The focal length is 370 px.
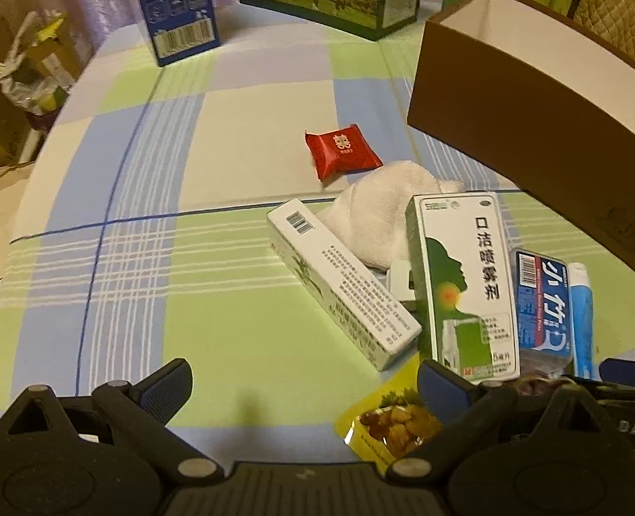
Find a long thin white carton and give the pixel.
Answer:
(345, 283)

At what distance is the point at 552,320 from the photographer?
21.1 cm

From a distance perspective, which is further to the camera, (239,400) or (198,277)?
(198,277)

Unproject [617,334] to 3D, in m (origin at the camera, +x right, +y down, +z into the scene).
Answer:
(0.261, 0.062, 0.233)

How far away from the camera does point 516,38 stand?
1.240 feet

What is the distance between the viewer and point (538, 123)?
0.811 feet

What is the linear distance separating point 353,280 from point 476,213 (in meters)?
0.084

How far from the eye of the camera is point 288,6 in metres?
0.463

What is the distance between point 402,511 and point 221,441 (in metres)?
0.186

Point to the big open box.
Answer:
[536,125]

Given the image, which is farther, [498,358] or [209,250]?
[209,250]

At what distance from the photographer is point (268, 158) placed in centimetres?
31.9

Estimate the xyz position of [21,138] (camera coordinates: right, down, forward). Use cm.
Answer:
(-88.8, -37.7, 79.2)

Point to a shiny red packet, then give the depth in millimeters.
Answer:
(342, 152), 292 millimeters

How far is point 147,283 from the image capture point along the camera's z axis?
25.9cm

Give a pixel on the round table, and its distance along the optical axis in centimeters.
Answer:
(227, 111), 35.4 centimeters

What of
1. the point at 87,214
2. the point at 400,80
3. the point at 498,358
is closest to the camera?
the point at 498,358

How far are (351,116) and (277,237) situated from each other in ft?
0.575

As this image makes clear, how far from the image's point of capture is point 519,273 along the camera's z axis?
23.1 cm

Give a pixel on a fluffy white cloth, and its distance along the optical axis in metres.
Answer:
(379,209), 0.253 metres

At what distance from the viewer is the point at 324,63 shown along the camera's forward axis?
0.399 meters

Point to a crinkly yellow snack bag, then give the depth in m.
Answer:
(389, 425), 0.198 m
